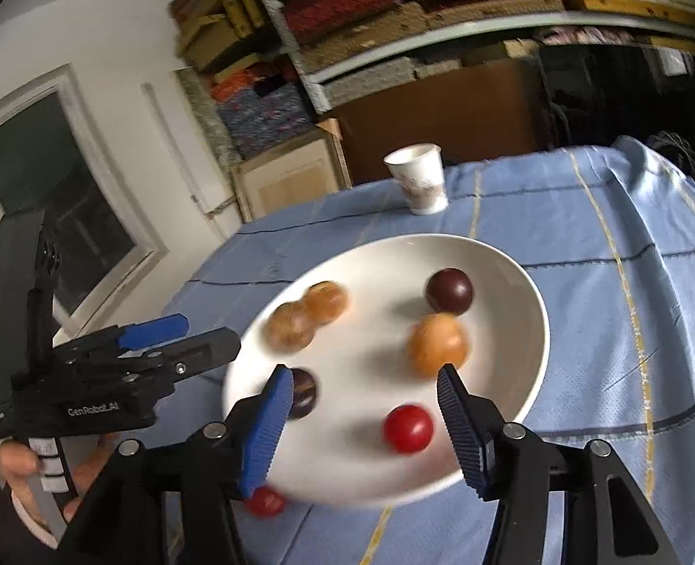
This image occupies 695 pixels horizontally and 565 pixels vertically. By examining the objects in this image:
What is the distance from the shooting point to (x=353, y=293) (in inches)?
12.48

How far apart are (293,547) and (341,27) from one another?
54.39 inches

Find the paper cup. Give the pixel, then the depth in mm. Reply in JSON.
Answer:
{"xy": [418, 177], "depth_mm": 379}

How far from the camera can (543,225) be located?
291mm

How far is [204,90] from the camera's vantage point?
53.40 inches

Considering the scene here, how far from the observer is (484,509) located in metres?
0.127

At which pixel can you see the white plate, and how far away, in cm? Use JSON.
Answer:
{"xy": [526, 311], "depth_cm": 19.0}

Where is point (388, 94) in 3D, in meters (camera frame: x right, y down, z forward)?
(0.152, -0.748, 1.064)

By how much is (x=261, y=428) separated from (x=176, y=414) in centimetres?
29.9

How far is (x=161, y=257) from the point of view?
129.0cm

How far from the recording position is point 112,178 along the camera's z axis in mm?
1085

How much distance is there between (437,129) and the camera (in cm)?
106.5

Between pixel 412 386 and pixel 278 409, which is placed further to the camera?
pixel 412 386

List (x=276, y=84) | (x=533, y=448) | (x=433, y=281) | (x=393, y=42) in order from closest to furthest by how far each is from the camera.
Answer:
(x=533, y=448)
(x=433, y=281)
(x=393, y=42)
(x=276, y=84)

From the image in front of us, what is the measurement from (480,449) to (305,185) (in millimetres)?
1407

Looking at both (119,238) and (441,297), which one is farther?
(119,238)

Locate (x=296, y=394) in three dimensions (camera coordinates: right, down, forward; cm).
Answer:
(-3.9, 8.3, 21.9)

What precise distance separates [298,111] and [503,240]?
134.4 centimetres

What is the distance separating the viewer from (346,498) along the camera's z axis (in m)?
0.137
